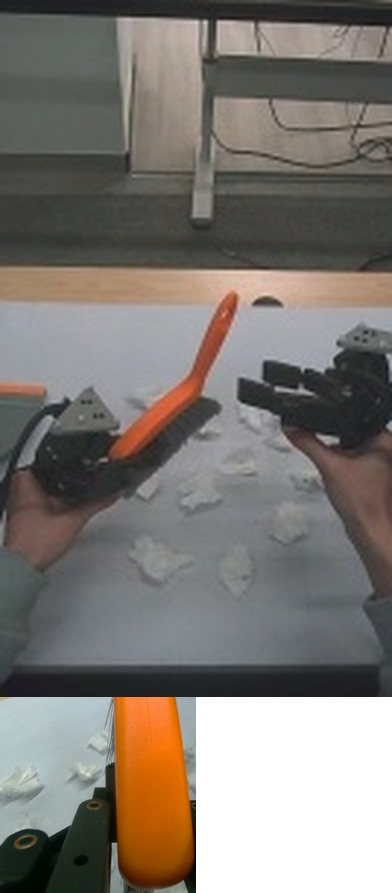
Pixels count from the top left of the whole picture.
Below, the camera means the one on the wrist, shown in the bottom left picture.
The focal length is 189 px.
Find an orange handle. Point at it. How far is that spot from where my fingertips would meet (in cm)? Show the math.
Where the fingertips would meet: at (131, 787), depth ~ 10.8 cm
Orange handle: at (152, 799), depth ~ 7.2 cm
Forward = object depth - fingertip depth = 7.2 - 10.8 = -3.6 cm
Right of the fingertips ~ 0.6 cm
Down from the fingertips ~ 0.6 cm
Total distance = sqrt(forward**2 + right**2 + down**2) = sqrt((-3.6)**2 + 0.6**2 + 0.6**2) = 3.7 cm
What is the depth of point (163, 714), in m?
0.083
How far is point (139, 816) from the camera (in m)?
0.070
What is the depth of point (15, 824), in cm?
19.2
